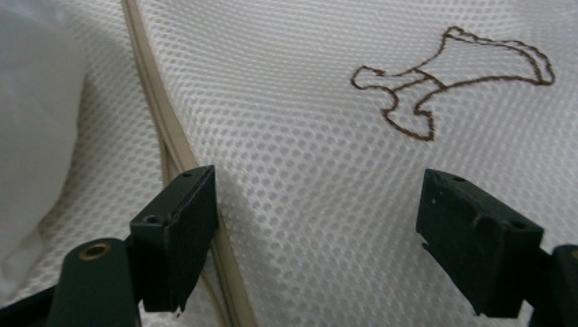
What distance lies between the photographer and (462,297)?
0.258 feet

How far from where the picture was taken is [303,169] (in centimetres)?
10.2

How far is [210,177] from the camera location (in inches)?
3.25

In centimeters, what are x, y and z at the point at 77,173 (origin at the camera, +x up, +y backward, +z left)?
(-0.4, -11.4, 8.2)

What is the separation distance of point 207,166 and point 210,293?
40 mm

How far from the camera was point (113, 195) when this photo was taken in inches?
4.31

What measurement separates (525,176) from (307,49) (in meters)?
0.10

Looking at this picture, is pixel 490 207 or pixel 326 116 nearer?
pixel 490 207

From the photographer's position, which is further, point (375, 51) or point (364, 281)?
point (375, 51)

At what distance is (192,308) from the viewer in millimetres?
88

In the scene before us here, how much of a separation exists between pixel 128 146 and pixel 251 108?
0.170 ft

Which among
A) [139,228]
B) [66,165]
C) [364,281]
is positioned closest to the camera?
[139,228]

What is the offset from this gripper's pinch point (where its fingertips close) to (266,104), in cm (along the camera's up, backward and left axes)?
(2.9, -0.2, 1.7)

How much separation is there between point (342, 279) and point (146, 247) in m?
0.06

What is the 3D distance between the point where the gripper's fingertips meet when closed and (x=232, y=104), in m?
0.04

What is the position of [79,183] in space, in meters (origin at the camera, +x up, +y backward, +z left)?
(-0.008, -0.113, 0.080)

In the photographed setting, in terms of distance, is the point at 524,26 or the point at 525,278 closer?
the point at 525,278

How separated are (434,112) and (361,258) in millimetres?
63

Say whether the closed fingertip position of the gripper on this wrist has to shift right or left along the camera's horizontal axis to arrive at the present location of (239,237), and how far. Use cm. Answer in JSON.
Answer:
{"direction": "left", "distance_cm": 2.4}

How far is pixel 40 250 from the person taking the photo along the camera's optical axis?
0.289 ft

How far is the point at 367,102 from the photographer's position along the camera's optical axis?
114 millimetres

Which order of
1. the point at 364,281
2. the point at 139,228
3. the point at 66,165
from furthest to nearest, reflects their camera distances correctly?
the point at 66,165 → the point at 364,281 → the point at 139,228

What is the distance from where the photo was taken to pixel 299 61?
134 mm

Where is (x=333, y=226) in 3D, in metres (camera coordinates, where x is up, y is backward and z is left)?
(-0.021, -0.096, -0.015)

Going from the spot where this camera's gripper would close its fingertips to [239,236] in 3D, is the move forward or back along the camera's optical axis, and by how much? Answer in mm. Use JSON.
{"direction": "back", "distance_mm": 23}

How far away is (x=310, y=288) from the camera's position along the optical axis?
3.45 inches

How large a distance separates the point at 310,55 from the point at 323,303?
104mm
